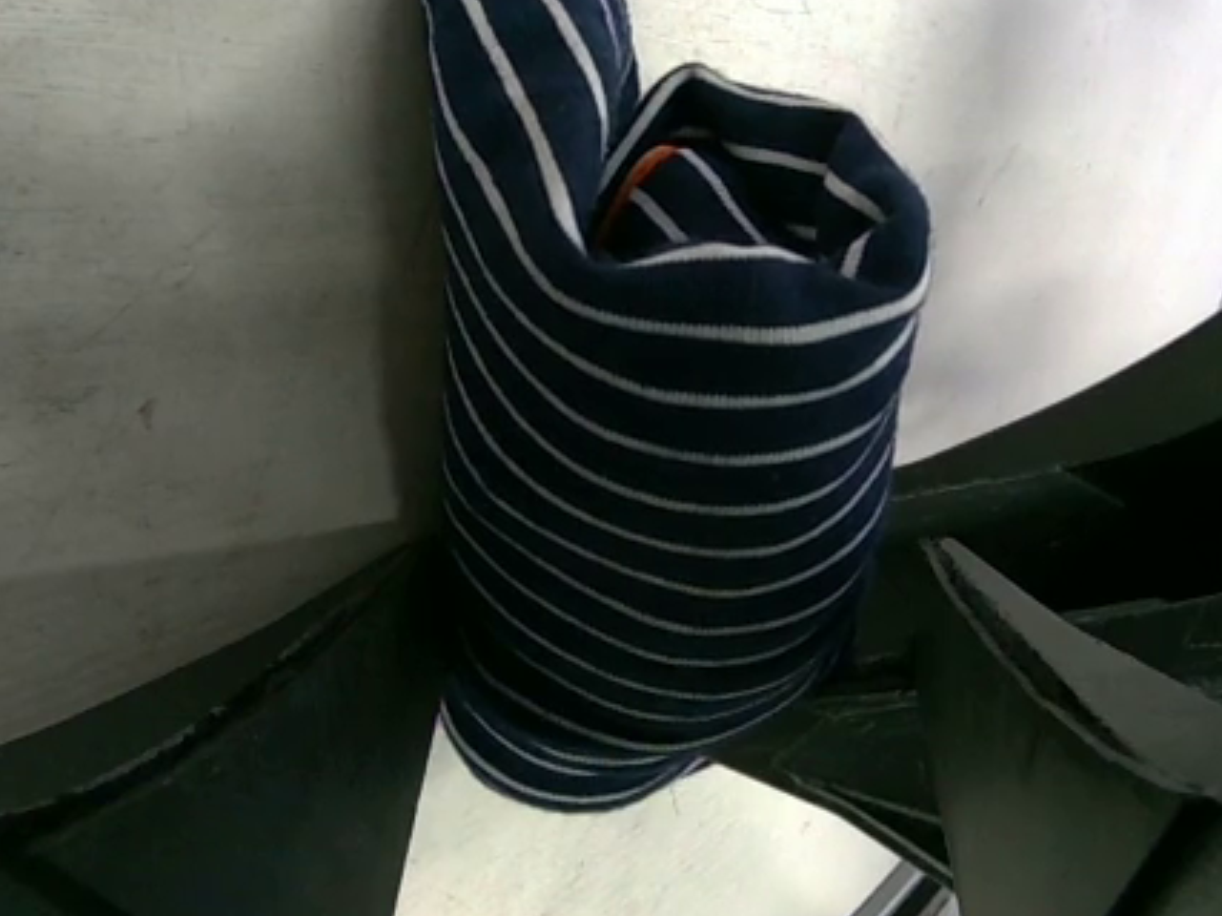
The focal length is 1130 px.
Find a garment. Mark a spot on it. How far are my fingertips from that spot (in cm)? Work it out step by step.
Where the fingertips would meet: at (680, 557), depth ≈ 14.9 cm
Garment: at (688, 259), depth ≈ 9.9 cm
Forward = object depth − fingertip depth = 9.9 − 14.9 = -5.0 cm
Right of the fingertips ≈ 0.2 cm
Down from the fingertips ≈ -3.2 cm
Straight-line distance = √(forward² + right² + down²) = √((-5.0)² + 0.2² + (-3.2)²) = 5.9 cm
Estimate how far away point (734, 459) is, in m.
0.106
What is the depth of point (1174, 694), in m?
0.091
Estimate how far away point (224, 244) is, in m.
0.110
